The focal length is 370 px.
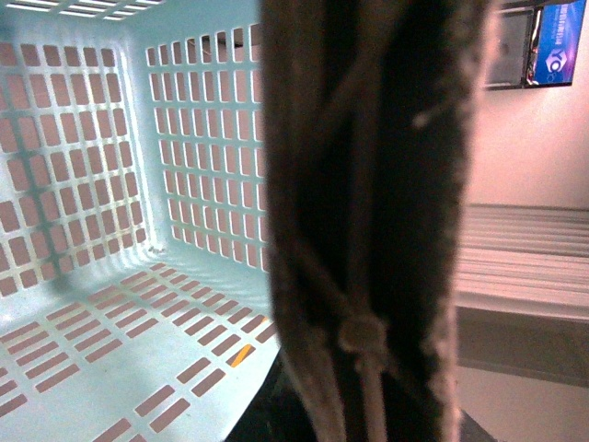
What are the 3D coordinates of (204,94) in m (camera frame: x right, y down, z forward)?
(-0.067, -0.099, 0.276)

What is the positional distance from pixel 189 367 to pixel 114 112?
8.25 inches

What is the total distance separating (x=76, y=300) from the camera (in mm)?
296

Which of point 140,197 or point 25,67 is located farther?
point 140,197

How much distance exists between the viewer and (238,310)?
29.4 cm

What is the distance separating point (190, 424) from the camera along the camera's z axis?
0.210m

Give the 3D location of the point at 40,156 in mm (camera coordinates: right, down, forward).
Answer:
(-181, -50, 258)

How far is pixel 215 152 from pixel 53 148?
11.6 centimetres

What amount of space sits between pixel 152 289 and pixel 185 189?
3.60 inches

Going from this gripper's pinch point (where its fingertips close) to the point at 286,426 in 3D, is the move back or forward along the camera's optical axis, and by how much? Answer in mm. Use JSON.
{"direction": "back", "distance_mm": 47}

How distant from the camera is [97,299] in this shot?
30.0 cm

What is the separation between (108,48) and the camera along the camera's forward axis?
0.920 ft

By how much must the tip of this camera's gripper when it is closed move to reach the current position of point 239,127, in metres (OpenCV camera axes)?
(-0.049, -0.094, 0.168)

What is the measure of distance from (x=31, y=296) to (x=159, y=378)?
12.4 centimetres

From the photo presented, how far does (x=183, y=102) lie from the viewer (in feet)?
0.954

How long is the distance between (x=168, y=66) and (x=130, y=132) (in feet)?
0.222

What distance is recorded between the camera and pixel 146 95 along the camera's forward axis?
30.6cm

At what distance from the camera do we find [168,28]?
10.32 inches

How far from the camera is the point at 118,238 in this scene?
1.064 feet

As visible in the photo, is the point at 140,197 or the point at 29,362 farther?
the point at 140,197

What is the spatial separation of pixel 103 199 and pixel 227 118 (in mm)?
129

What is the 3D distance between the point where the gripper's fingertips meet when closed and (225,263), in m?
0.235

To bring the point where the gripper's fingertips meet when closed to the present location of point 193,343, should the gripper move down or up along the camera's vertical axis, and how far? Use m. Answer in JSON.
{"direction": "down", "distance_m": 0.062}

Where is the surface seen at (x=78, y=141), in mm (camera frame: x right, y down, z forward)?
(-165, -65, 279)
